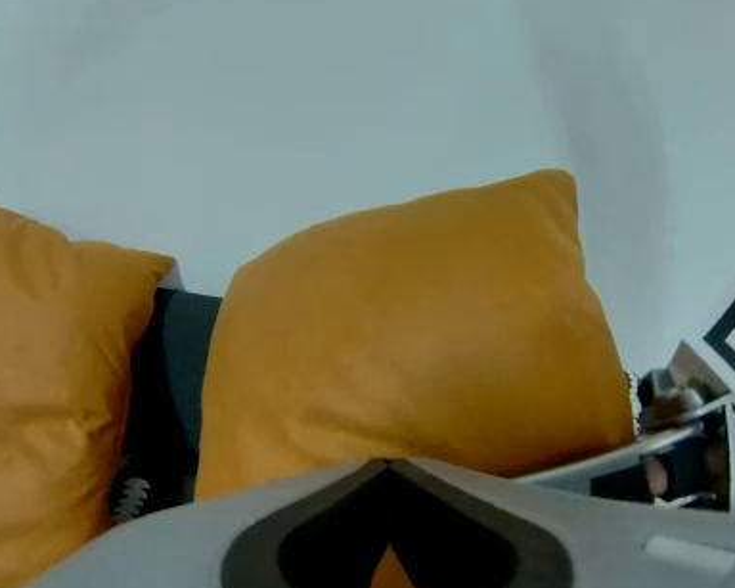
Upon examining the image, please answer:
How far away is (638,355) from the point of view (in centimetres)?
59.4

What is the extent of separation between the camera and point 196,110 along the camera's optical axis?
32.7 cm

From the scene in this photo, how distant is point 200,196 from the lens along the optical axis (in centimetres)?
37.3

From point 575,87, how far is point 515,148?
0.504 feet

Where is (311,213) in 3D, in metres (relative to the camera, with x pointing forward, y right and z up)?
(0.400, -0.079, 0.113)

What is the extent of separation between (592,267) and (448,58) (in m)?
0.446

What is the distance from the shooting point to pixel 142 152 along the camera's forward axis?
1.108 feet

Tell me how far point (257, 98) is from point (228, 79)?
4.8 cm

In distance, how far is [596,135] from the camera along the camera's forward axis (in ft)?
1.218

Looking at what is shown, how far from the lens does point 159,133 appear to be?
332 mm

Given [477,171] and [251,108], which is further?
[477,171]

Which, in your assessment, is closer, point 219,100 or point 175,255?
point 219,100

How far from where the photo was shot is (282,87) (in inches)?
12.98

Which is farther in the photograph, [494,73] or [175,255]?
[175,255]

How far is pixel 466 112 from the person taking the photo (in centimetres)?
35.7

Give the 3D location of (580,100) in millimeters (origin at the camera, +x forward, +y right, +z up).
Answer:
(348, 329, 316)

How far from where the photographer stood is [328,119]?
1.155 feet

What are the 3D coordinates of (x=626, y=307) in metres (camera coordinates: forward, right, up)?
(0.520, 0.593, -0.019)

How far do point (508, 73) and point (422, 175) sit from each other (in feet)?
0.654

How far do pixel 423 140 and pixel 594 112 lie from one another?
0.302 meters

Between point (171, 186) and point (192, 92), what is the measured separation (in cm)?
13.0
